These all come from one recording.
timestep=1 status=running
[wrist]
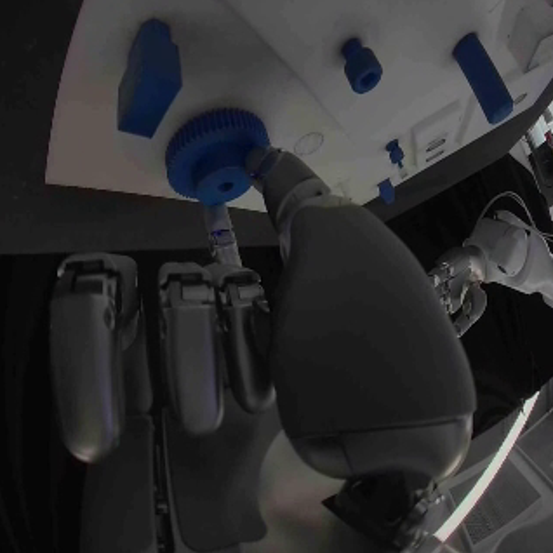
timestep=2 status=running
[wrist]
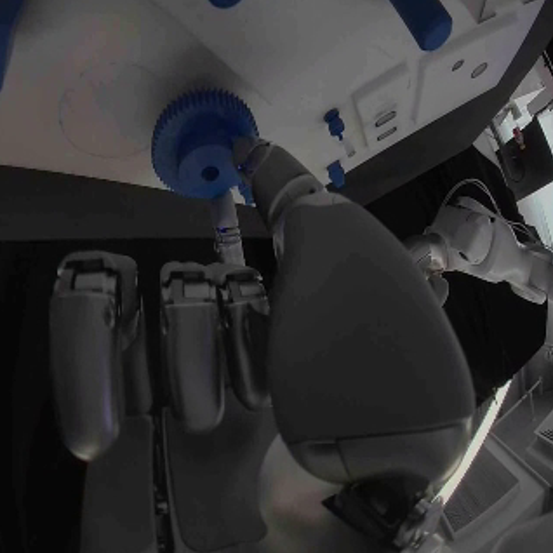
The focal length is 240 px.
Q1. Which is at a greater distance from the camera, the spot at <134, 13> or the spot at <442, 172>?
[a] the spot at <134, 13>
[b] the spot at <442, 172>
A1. b

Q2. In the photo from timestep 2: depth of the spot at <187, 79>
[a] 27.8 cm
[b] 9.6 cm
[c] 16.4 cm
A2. b

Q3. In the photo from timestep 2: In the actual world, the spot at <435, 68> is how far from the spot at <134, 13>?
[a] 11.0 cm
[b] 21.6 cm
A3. b

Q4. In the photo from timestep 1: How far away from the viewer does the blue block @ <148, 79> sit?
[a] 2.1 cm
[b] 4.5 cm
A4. b

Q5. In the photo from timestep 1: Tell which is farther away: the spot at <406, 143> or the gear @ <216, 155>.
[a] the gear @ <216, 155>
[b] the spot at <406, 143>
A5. b

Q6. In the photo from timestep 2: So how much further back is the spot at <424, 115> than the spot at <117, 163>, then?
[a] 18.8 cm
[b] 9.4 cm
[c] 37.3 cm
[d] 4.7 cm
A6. b

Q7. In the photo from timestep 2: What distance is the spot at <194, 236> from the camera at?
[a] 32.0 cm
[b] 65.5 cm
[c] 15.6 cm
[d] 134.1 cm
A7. a

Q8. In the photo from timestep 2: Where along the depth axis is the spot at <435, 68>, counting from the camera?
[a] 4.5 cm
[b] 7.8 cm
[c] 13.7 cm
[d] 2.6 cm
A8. c

